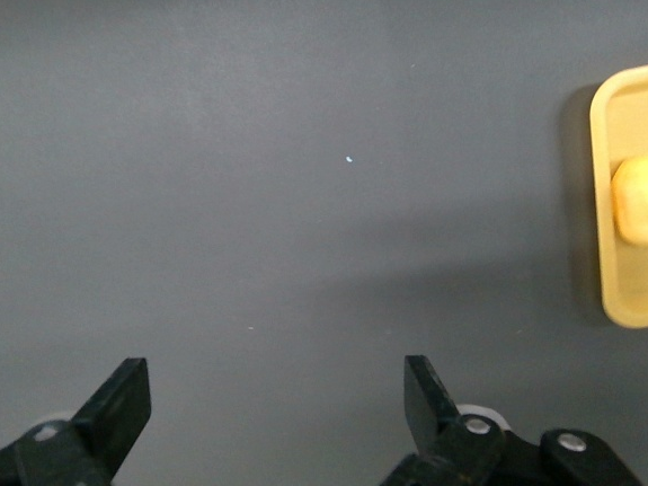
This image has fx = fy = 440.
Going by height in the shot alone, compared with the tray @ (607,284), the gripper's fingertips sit lower.
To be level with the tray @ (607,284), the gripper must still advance 28.2 cm.
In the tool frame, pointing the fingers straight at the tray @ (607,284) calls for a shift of 32.2 cm to the right and 2.9 cm down.
